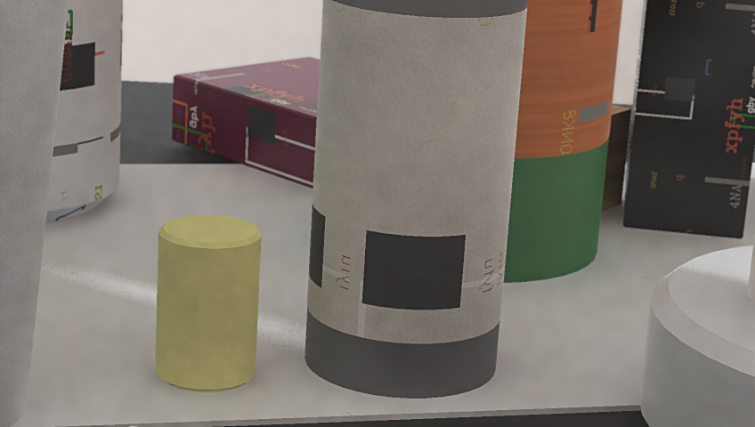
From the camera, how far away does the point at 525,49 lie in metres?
0.519

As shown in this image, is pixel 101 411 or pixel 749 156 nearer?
pixel 101 411

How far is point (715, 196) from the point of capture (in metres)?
0.598

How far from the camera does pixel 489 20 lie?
0.424 meters

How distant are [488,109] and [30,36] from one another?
11.6 centimetres

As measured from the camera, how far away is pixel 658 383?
422 mm

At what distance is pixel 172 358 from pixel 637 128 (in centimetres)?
21.8

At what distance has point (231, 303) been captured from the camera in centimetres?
43.7

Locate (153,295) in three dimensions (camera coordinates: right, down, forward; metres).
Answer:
(-0.065, 0.024, 0.510)

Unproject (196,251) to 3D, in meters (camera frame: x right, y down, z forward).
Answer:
(-0.045, 0.009, 0.431)

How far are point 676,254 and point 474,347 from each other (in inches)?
5.90

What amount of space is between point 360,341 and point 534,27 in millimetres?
125

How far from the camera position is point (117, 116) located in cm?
58.6

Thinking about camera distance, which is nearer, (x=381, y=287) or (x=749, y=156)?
(x=381, y=287)

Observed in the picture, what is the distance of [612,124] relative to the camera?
615 millimetres

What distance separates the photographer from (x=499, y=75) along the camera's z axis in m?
0.431

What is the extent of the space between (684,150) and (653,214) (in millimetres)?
25

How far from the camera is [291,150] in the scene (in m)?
0.633

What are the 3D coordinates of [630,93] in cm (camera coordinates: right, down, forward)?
(48.0, -22.7, 330.7)

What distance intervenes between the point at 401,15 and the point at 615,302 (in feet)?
0.486
